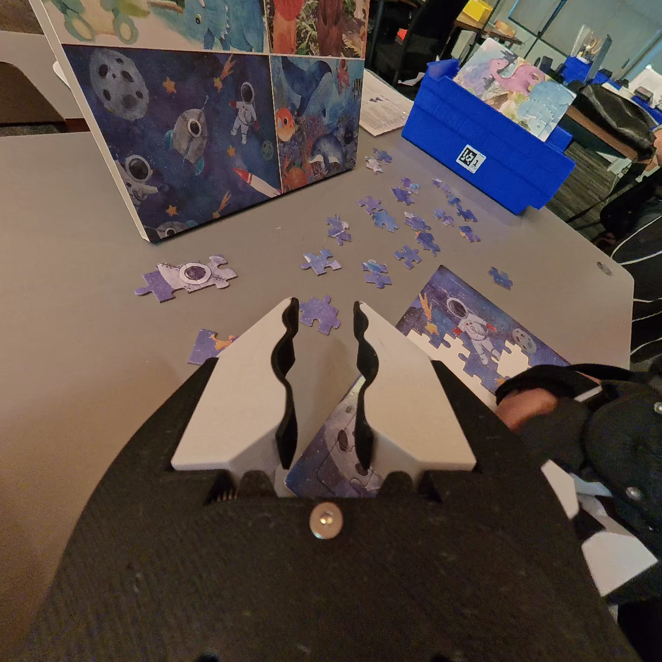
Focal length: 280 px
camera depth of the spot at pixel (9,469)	13.2 centimeters
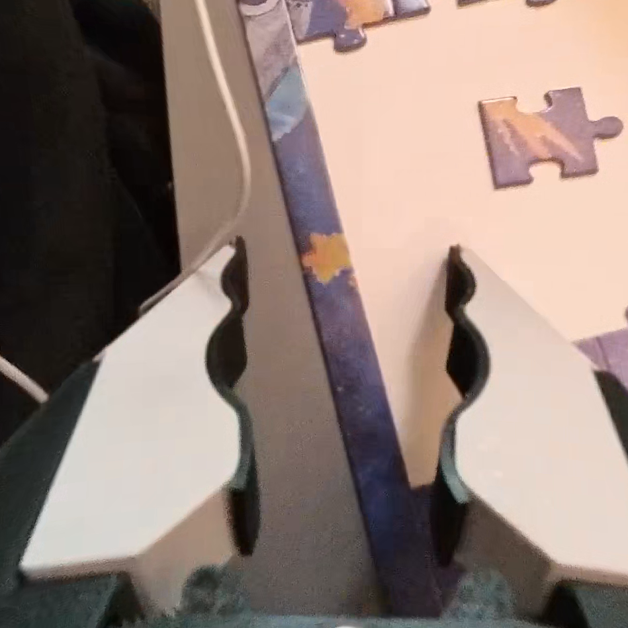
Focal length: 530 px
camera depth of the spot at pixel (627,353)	14.7 centimeters
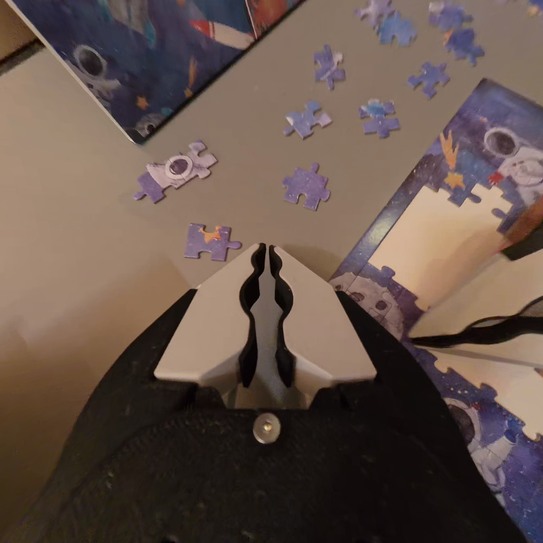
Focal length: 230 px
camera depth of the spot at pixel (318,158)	19.1 centimeters
